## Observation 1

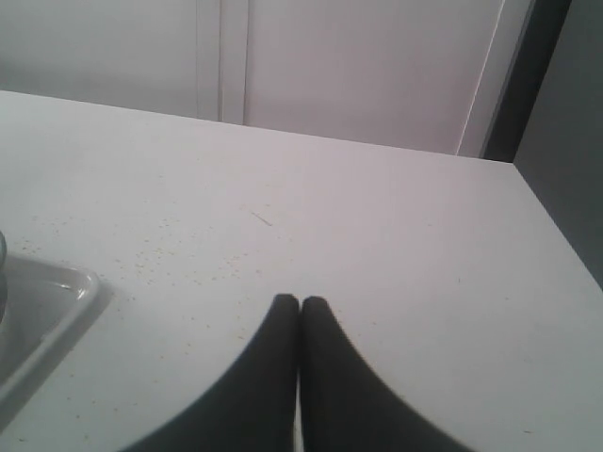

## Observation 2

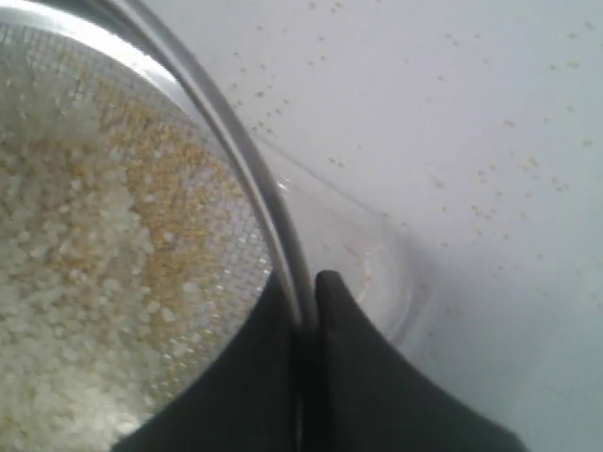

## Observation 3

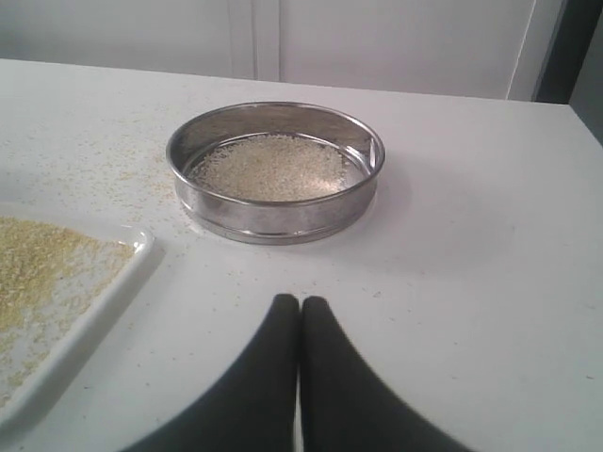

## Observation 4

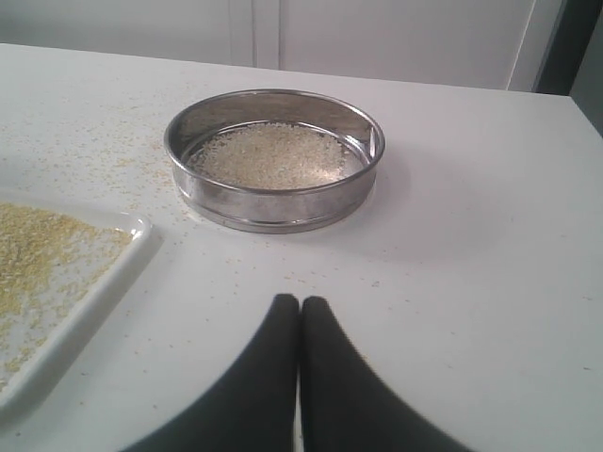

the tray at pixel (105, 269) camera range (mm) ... 354
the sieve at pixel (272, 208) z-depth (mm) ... 374
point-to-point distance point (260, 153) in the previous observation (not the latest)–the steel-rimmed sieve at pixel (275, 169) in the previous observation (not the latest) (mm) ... 41
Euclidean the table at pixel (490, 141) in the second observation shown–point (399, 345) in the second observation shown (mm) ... 91
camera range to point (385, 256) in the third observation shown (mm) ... 388
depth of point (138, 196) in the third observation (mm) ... 459
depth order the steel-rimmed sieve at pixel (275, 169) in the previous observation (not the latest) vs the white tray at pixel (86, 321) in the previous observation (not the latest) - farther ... steel-rimmed sieve
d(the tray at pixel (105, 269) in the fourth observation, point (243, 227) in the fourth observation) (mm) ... 112
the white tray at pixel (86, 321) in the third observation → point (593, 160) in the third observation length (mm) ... 537
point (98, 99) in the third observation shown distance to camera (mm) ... 664
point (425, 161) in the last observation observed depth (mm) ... 504
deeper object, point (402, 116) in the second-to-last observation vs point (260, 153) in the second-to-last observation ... point (402, 116) in the second-to-last observation
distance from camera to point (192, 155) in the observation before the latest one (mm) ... 503
